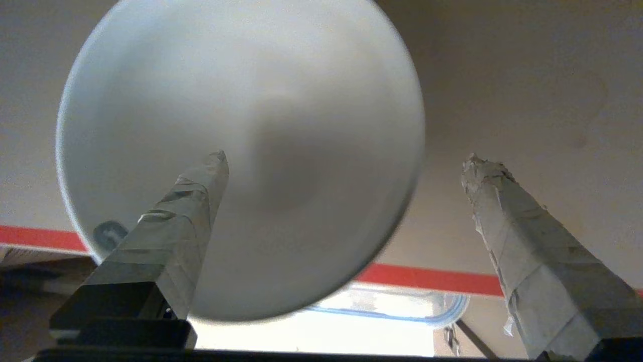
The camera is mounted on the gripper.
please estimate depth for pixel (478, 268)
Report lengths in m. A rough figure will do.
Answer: Approx. 0.15 metres.
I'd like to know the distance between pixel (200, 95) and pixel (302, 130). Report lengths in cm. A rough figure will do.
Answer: Approx. 5 centimetres.
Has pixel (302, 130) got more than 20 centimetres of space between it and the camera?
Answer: No.
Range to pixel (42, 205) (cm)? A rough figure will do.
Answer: Approx. 17 centimetres.
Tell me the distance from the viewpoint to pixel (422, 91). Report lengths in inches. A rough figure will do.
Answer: Approx. 6 inches.
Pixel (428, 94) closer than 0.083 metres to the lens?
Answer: No.
